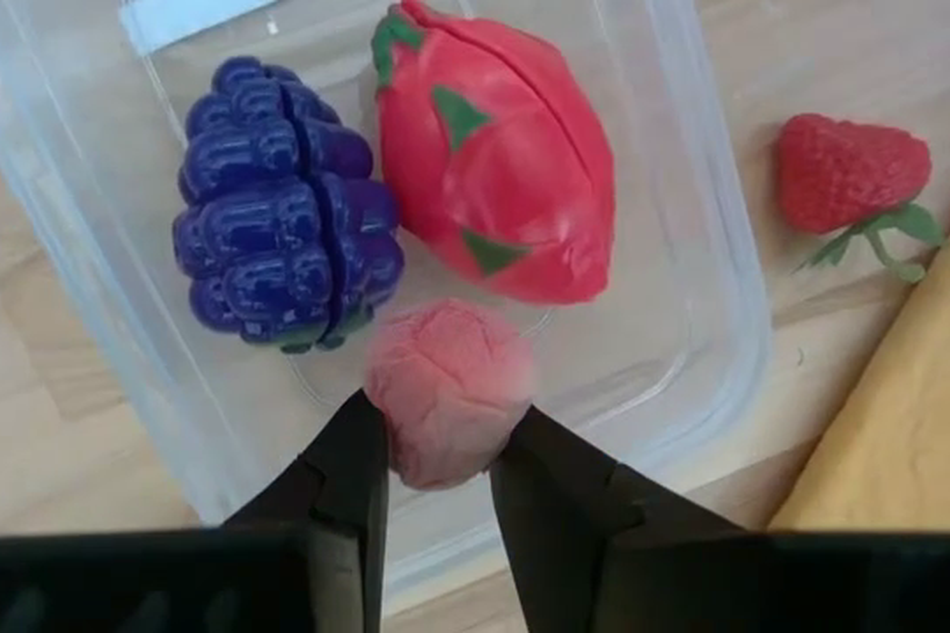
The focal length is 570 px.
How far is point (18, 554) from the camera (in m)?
0.034
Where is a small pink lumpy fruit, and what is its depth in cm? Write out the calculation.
Location: (442, 380)
Edge pixels: (424, 308), (485, 469)
Span in pixels = √((485 - 424)² + (469 - 308)²) = 172 px
True span ≈ 2.7 cm
Depth = focal length × true span / span in pixels = 570 × 2.7 / 172 = 8.9 cm
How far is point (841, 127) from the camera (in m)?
0.152
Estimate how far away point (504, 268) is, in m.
0.119
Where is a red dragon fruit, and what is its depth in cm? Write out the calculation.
Location: (498, 150)
Edge pixels: (383, 160), (607, 144)
Span in pixels = √((607 - 383)² + (160 - 144)²) = 225 px
True span ≈ 4.6 cm
Depth = focal length × true span / span in pixels = 570 × 4.6 / 225 = 11.7 cm
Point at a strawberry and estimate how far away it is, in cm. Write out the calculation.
Location: (840, 176)
Edge pixels: (850, 241), (870, 123)
Span in pixels = √((870 - 850)² + (241 - 123)²) = 120 px
True span ≈ 3.2 cm
Depth = focal length × true span / span in pixels = 570 × 3.2 / 120 = 15.2 cm
